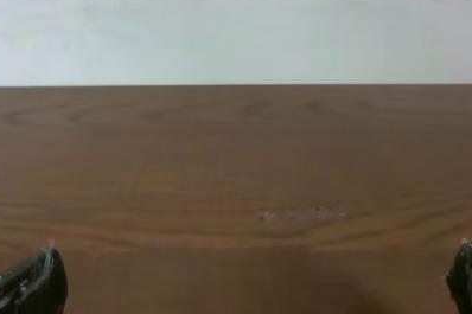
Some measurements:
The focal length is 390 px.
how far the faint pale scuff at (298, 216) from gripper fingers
26.8 cm

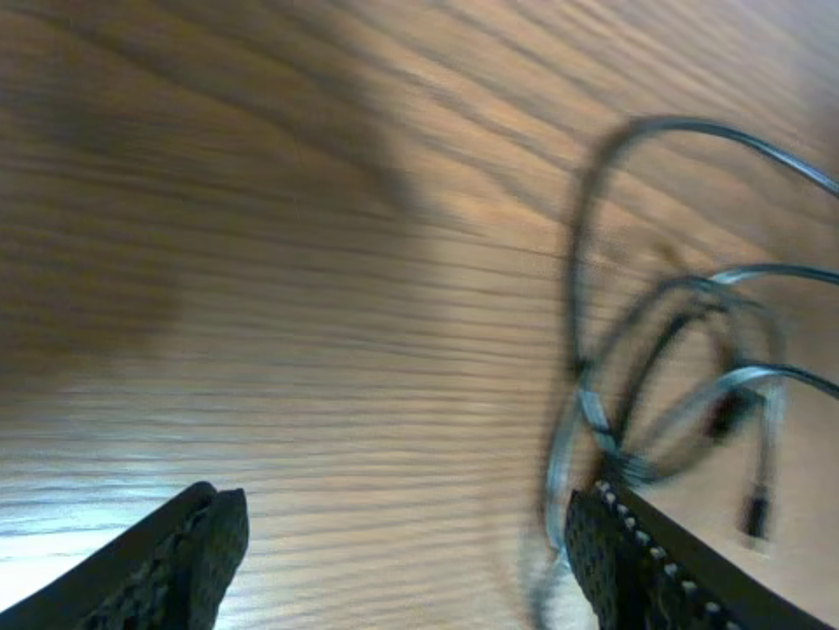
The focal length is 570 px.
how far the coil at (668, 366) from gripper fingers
17.8 cm

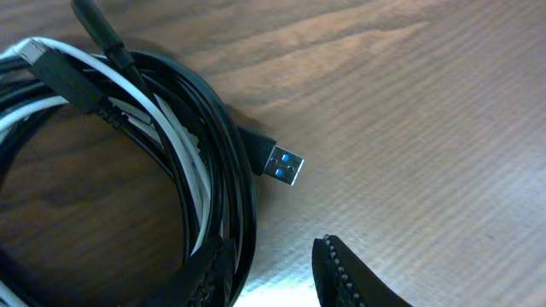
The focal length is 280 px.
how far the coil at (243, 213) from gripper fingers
1.8 cm

